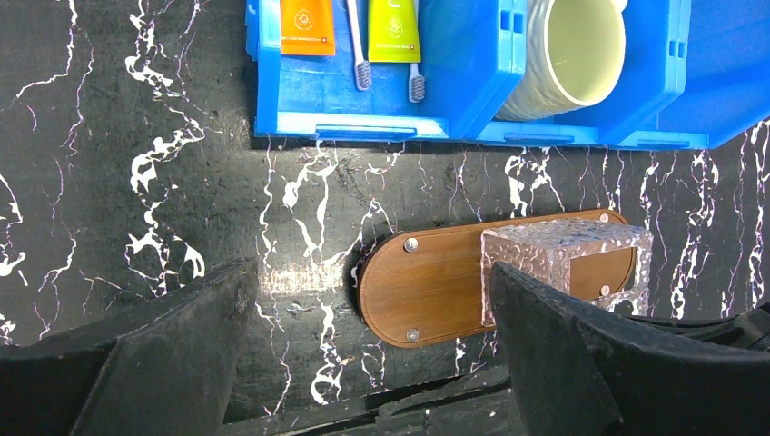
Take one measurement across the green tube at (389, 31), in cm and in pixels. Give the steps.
Actual size: about 4.0 cm
Edges: (369, 31), (417, 31)
Apparent size = 417 - 369 = 48 px
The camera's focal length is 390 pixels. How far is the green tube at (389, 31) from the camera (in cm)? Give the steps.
Distance from the camera = focal length * actual size / apparent size = 390 * 4.0 / 48 = 32.5 cm
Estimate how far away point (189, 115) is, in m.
0.286
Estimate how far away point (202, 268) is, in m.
0.299
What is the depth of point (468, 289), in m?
0.350
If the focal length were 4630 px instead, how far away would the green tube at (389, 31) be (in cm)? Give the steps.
Distance from the camera = focal length * actual size / apparent size = 4630 * 4.0 / 48 = 385.8 cm
